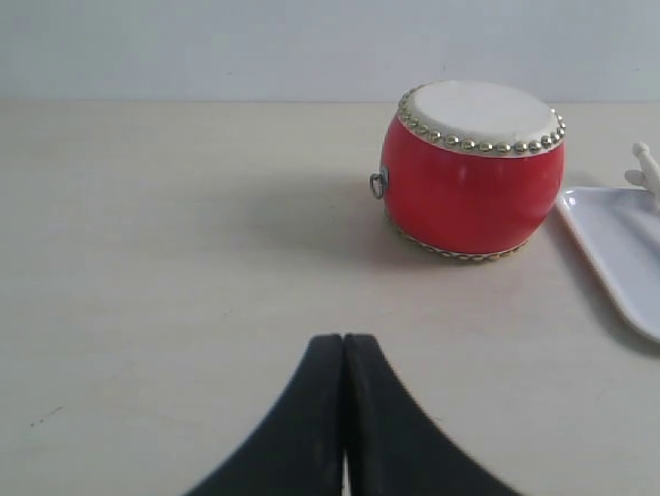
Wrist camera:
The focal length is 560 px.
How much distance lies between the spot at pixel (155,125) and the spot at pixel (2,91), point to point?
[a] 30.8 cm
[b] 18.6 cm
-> [b]
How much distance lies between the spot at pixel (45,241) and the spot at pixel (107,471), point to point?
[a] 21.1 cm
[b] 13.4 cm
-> [a]
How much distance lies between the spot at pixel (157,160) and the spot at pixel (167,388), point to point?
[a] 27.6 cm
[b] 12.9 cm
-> [a]
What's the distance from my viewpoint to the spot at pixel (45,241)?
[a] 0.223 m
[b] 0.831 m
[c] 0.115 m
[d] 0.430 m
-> [d]
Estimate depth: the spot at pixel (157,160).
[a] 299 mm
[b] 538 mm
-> [b]
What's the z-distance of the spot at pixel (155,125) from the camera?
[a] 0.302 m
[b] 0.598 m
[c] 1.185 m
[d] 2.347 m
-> [b]
